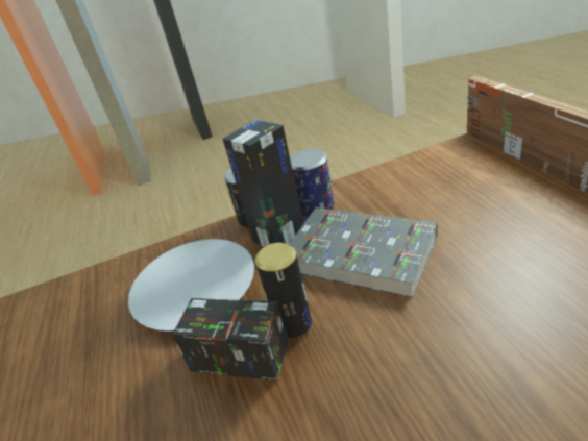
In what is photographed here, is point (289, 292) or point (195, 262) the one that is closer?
point (289, 292)

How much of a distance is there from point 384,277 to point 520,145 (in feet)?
1.444

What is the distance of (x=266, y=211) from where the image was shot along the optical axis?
72.2 centimetres

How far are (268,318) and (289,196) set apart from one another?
0.864 feet

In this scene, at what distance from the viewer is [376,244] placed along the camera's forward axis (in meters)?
0.702

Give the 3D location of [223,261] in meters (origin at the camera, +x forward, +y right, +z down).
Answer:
(0.772, -0.125, 0.073)

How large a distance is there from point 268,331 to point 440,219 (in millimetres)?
390

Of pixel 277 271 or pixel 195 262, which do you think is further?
pixel 195 262

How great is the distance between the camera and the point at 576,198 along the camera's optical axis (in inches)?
29.66

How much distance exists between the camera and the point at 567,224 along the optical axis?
0.706 m

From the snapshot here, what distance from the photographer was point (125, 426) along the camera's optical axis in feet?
1.775

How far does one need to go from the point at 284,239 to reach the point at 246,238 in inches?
3.58

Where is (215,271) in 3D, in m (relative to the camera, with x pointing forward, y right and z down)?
(0.757, -0.138, 0.089)

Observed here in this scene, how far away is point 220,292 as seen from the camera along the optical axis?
0.711 meters

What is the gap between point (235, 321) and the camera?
0.550 m

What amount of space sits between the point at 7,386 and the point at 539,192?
2.977 feet

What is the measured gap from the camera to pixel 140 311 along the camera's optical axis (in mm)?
691

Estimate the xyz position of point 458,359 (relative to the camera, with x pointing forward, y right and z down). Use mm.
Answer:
(547, 196, 167)

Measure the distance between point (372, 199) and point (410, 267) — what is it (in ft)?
0.773

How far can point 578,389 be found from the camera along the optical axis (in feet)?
1.624
